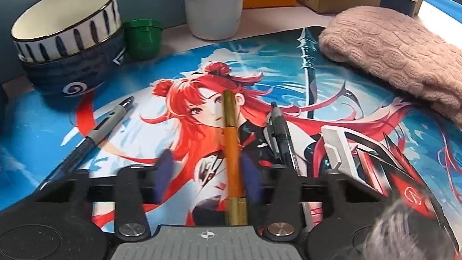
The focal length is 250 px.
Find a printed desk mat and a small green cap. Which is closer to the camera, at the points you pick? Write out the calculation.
Printed desk mat: pixel (385, 114), depth ~ 19.7 cm
Small green cap: pixel (142, 38), depth ~ 25.3 cm
Compare the depths: 19.7 < 25.3
Closer: printed desk mat
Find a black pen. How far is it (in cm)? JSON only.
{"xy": [283, 138], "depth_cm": 17.3}
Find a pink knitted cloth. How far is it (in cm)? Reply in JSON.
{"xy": [402, 53], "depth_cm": 20.9}
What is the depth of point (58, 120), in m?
0.20
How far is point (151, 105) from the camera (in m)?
0.21
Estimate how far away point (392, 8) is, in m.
0.30
